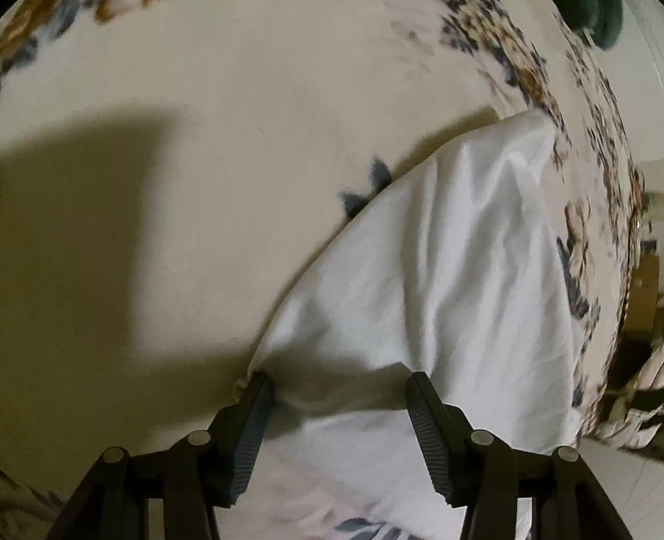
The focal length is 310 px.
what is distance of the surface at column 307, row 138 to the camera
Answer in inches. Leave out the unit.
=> 4.3
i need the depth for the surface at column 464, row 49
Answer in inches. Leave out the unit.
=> 6.2
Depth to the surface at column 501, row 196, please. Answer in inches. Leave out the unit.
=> 5.6
